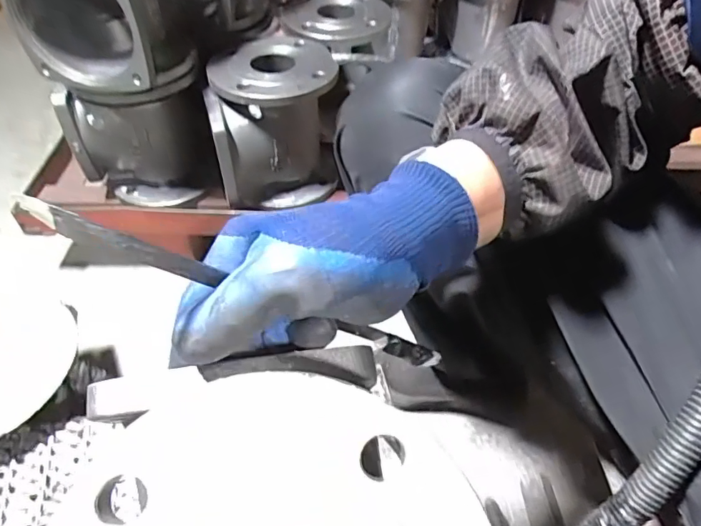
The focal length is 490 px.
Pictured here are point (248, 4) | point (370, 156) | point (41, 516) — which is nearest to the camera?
point (370, 156)

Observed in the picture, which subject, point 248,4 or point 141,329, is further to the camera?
point 141,329

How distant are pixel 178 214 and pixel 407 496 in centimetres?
62.0

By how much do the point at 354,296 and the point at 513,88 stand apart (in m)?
0.131

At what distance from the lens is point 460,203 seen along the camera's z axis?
229 mm

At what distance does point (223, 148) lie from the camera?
684 millimetres

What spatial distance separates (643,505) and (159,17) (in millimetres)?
687

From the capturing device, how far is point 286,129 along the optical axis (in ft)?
2.265

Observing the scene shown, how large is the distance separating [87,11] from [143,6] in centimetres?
11.6

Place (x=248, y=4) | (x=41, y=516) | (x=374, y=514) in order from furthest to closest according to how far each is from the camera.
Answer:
1. (x=248, y=4)
2. (x=41, y=516)
3. (x=374, y=514)

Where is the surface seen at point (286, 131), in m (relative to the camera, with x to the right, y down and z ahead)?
(-0.090, -0.185, 0.694)

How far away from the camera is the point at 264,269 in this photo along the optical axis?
0.197 m

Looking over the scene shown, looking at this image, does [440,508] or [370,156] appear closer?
[440,508]

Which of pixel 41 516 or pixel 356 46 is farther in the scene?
pixel 356 46

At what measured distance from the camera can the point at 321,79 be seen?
26.32 inches

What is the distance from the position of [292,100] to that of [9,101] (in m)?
0.904

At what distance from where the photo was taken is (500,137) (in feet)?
0.821

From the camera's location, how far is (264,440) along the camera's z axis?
7.86 inches

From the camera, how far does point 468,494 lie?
7.68 inches

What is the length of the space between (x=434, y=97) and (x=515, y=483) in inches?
19.47

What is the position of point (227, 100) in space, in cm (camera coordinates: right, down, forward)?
(-16.7, -22.0, 66.4)

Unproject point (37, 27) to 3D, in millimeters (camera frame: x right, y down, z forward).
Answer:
(-384, -289, 604)

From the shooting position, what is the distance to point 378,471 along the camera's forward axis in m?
0.196
